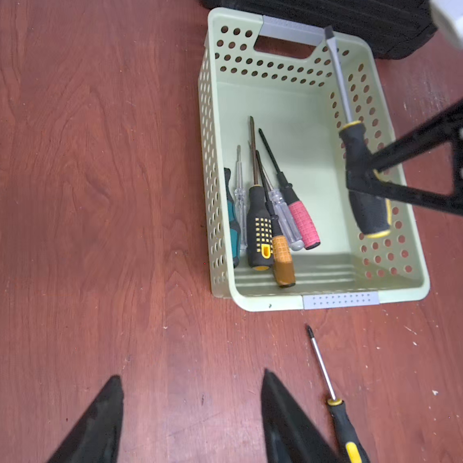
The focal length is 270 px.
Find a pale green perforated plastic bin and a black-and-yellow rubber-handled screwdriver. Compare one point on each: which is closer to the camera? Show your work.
Pale green perforated plastic bin: at (354, 271), depth ≈ 33.7 cm
Black-and-yellow rubber-handled screwdriver: at (346, 435), depth ≈ 27.3 cm
Depths: 27.3 < 33.7
Closer to the camera: black-and-yellow rubber-handled screwdriver
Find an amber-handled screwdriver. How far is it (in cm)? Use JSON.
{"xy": [282, 256], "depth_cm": 30.5}
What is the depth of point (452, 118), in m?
0.156
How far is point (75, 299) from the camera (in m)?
0.265
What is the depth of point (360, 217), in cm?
21.9
